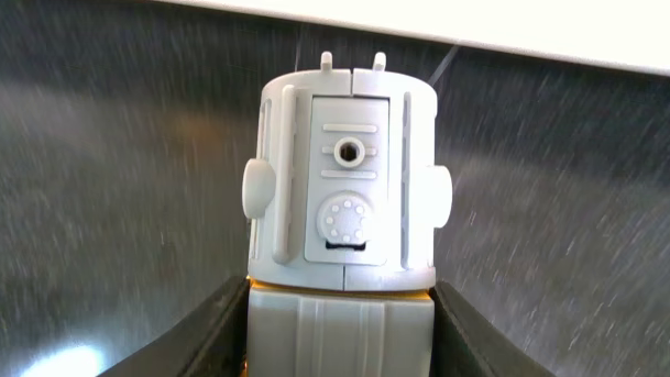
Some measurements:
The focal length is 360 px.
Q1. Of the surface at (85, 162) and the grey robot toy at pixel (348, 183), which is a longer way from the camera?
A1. surface at (85, 162)

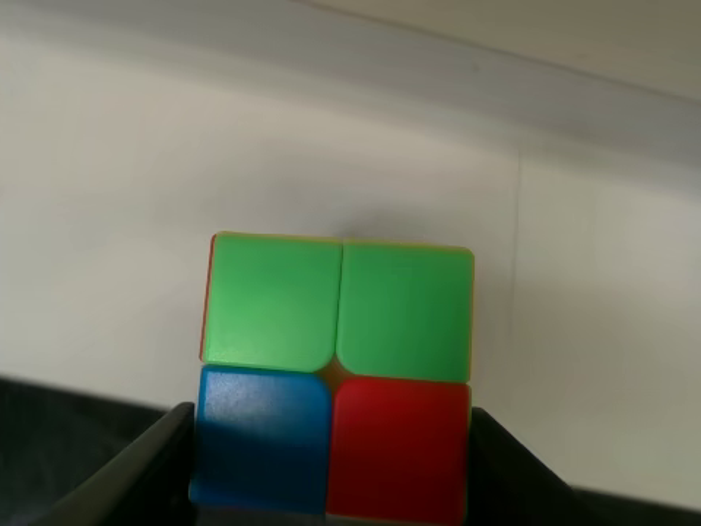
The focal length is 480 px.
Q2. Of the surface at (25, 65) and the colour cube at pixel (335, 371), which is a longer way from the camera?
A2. surface at (25, 65)

